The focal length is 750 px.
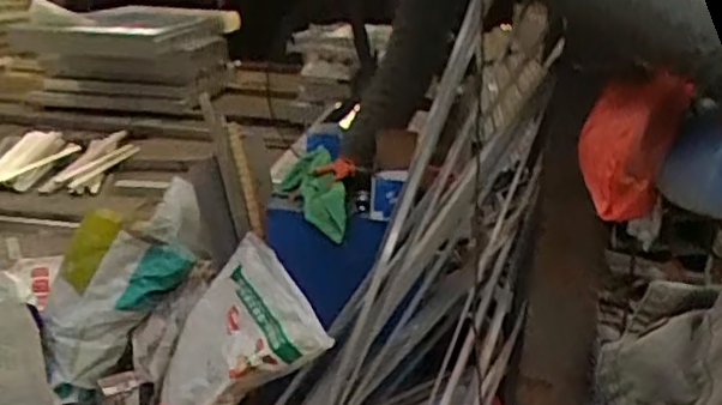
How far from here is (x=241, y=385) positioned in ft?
7.178

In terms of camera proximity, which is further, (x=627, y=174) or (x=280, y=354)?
(x=280, y=354)

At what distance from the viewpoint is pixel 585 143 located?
1652 millimetres

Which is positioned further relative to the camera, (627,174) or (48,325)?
(48,325)

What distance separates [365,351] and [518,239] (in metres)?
0.509

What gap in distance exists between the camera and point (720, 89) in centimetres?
172.1

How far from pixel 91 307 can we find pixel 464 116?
1.388 m

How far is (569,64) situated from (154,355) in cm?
165.4

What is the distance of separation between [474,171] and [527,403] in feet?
2.157

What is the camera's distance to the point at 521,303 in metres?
2.052

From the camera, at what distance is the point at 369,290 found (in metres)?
2.023

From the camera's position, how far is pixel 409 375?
7.600ft

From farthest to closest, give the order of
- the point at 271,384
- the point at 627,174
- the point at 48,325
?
the point at 48,325, the point at 271,384, the point at 627,174

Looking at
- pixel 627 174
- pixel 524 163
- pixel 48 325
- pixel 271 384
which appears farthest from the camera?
pixel 48 325

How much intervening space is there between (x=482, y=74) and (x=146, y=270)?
1.354 metres

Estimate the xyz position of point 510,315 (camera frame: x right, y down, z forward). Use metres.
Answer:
(0.409, 0.310, 2.059)

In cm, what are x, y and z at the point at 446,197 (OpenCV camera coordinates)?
(23.0, -1.4, 201.5)

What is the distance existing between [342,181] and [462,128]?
551mm

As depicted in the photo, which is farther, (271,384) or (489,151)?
(271,384)

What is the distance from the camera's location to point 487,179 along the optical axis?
6.606 ft

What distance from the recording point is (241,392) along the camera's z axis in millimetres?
2231

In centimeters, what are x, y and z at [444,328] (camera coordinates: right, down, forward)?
(24.5, 37.1, 220.6)

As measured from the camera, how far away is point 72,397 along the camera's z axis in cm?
247.7
